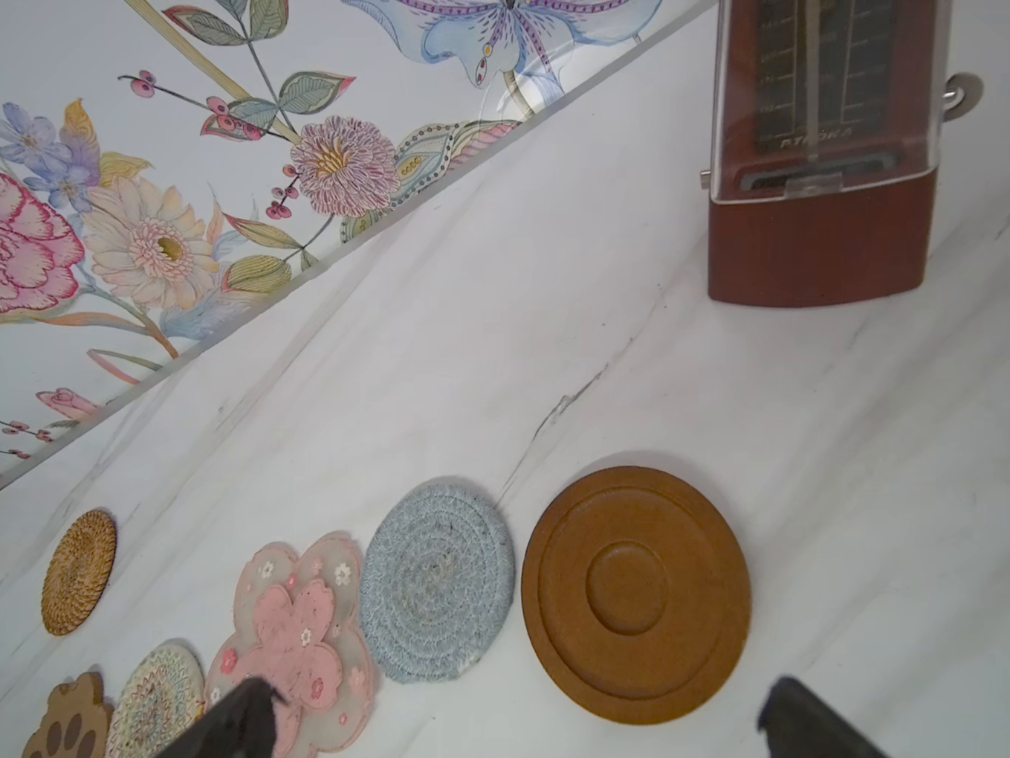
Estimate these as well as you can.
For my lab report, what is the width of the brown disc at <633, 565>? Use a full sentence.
Side to side, the width of the brown disc at <633, 565> is about 10.7 centimetres.

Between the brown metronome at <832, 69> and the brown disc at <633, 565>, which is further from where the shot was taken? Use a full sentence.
As for the brown disc at <633, 565> and the brown metronome at <832, 69>, the farther away is the brown disc.

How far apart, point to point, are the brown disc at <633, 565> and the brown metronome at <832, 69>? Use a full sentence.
The distance separating the brown disc at <633, 565> and the brown metronome at <832, 69> is roughly 19.8 centimetres.

